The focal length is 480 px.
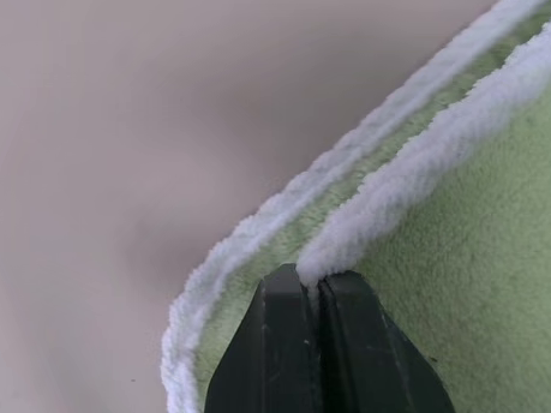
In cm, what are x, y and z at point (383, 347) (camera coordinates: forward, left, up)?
(6.8, -1.6, -2.0)

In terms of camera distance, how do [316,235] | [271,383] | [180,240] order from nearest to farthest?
[271,383]
[316,235]
[180,240]

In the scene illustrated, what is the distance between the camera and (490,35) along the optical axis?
112 mm

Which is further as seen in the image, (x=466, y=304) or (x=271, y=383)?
(x=466, y=304)

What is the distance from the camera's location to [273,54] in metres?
0.142

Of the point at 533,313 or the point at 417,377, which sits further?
the point at 533,313

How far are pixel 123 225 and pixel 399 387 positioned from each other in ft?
0.305

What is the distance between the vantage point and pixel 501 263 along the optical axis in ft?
0.331

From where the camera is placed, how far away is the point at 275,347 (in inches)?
2.59

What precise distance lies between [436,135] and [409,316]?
0.038 m

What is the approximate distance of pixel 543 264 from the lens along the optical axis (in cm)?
10.2

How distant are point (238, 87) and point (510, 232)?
0.271 feet

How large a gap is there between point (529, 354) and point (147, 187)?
0.103 meters

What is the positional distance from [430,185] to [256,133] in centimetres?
5.2

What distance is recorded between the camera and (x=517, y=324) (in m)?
0.099

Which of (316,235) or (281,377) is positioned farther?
(316,235)

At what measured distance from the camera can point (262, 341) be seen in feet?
0.220

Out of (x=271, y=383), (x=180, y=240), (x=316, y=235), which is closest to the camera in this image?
(x=271, y=383)

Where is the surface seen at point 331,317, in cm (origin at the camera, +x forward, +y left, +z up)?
(7.3, -0.9, -1.7)

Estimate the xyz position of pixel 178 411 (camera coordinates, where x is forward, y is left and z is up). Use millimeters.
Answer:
(108, 23, -49)

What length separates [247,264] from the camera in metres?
0.105

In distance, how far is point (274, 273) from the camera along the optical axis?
0.272 ft

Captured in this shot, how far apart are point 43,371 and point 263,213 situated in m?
0.078
